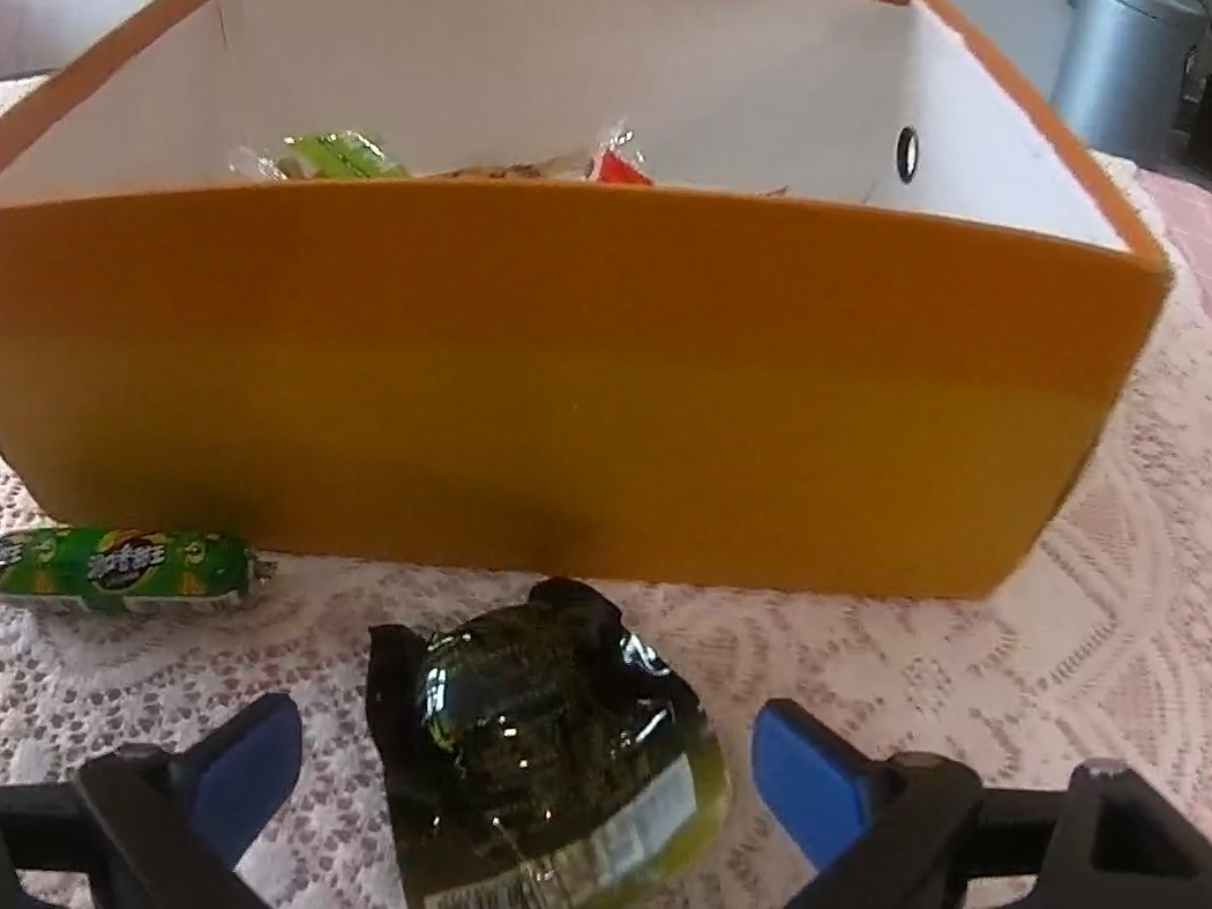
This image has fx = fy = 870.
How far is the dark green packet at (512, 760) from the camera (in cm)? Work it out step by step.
Actual size ~ 6.5 cm
Opposite edges: (385, 788), (709, 719)
Size in the image = sqrt((709 - 385)**2 + (788 - 719)**2) = 331 px
Depth = focal length * actual size / size in the image = 870 * 6.5 / 331 = 17.1 cm
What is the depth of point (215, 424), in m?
0.194
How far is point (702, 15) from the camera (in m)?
0.290
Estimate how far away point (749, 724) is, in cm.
20.0
